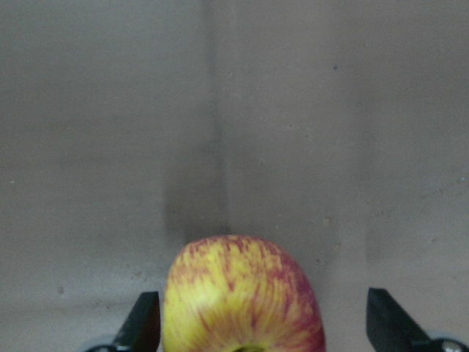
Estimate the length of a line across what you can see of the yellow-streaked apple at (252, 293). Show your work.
Actual size ≈ 5.2 cm
Endpoints: (165, 293), (314, 293)
Size in the image = 314 − 165 = 149 px
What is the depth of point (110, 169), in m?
0.168
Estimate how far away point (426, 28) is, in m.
0.168
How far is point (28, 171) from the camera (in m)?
0.167
